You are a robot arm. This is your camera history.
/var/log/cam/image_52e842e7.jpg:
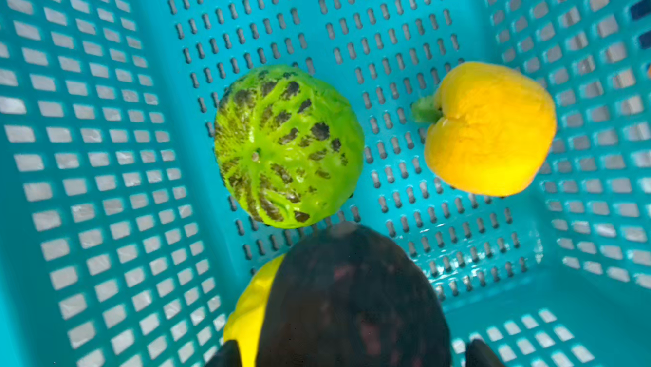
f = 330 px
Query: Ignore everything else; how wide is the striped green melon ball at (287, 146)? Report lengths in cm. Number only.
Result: 6.6
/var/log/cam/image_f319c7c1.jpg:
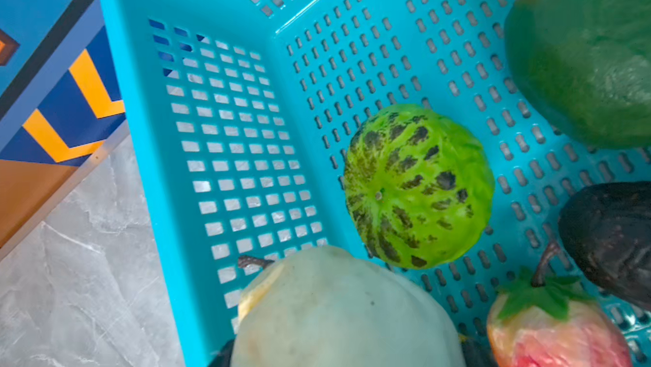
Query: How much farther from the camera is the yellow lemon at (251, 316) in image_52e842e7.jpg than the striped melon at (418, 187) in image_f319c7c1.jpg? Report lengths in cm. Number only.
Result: 2.2
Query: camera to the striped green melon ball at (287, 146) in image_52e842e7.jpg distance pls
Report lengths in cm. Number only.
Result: 13.4
